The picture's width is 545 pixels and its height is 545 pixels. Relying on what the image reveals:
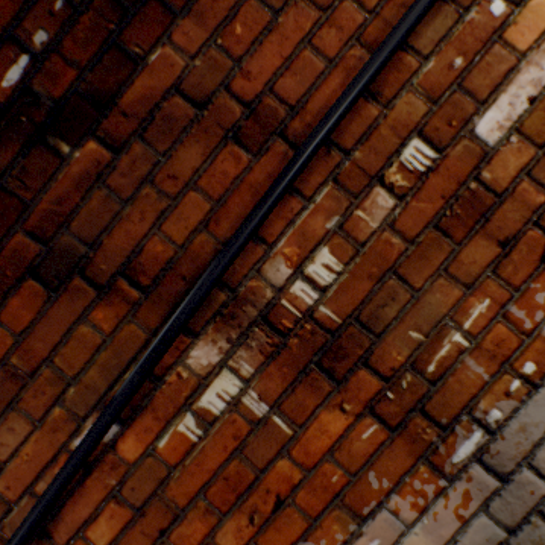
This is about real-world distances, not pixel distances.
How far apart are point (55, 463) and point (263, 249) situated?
830mm

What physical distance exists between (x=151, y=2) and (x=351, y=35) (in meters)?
0.52

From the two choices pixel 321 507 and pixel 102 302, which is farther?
pixel 102 302

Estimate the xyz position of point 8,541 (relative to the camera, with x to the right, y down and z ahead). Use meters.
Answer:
(-0.74, 0.76, 1.32)

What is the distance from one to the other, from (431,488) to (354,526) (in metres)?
0.22

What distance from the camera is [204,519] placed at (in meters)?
1.25

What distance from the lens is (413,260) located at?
125cm

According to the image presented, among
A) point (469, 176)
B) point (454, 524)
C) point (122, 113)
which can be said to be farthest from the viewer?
point (122, 113)

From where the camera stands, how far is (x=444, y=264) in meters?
1.24

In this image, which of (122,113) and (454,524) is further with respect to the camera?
(122,113)

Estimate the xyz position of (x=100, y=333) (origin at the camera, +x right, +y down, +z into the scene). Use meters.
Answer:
(-0.47, 0.17, 1.34)

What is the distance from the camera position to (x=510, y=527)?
1.11 m

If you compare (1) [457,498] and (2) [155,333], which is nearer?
(1) [457,498]

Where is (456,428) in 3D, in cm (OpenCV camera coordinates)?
(47, 40, 117)

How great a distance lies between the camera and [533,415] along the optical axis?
3.74ft

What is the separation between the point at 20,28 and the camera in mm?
1301

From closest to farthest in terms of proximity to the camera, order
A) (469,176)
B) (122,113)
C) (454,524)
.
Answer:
(454,524) → (469,176) → (122,113)

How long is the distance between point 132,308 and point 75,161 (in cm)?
41

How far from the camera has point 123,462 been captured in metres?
1.30

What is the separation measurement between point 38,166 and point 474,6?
1195mm

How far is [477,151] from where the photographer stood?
1263 mm

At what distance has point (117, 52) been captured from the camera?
1.34 meters

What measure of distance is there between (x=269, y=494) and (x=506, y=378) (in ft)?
2.22
